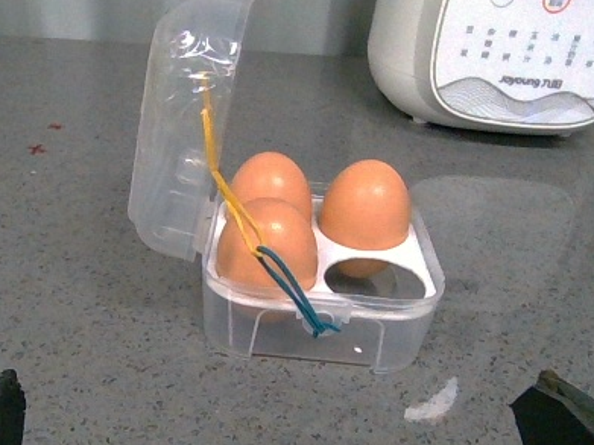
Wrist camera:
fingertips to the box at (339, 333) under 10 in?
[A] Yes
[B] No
A
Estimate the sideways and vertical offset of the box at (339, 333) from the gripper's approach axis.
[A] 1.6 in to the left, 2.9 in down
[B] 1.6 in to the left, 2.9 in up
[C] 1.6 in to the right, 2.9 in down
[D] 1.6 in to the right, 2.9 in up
C
